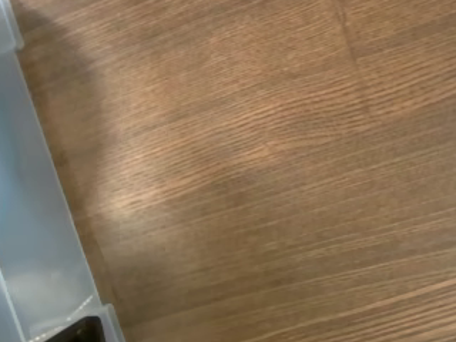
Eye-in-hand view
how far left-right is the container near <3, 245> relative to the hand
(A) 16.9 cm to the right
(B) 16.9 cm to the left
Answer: B
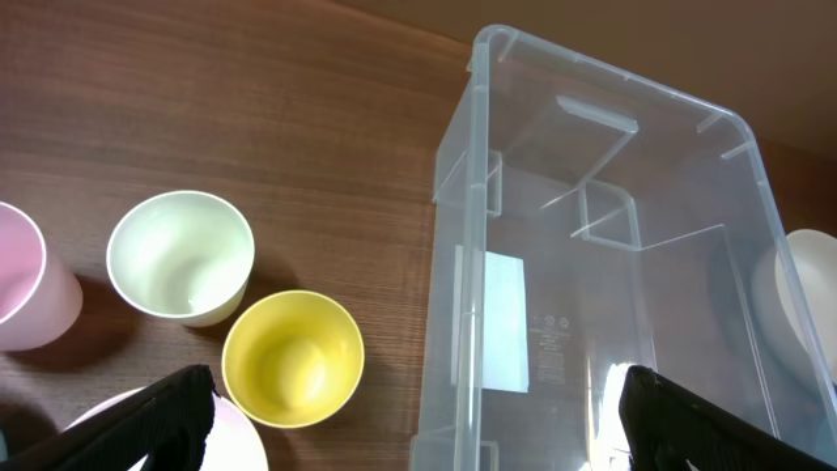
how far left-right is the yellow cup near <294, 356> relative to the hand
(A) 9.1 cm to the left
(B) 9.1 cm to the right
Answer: A
